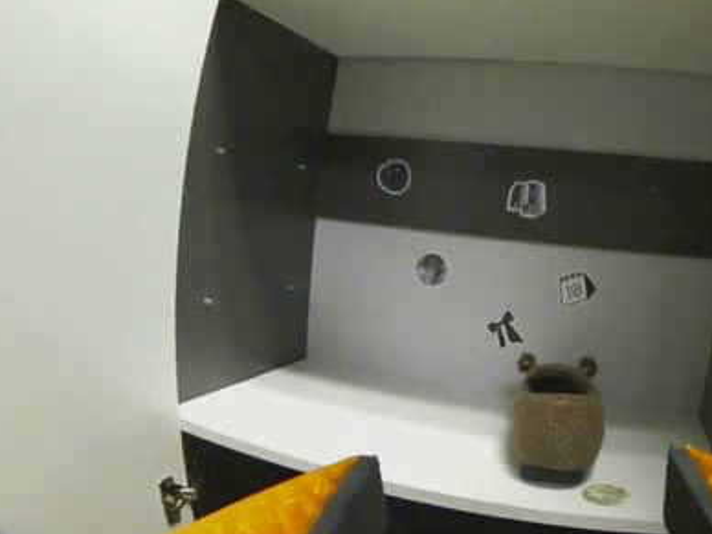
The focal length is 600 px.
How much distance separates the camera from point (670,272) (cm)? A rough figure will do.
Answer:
57cm
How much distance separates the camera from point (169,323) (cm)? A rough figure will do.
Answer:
52cm
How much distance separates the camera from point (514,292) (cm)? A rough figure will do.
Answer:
65cm
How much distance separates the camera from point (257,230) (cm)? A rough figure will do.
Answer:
64cm
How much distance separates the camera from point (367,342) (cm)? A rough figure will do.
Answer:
74cm
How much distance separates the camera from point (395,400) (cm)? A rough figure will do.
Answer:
64cm
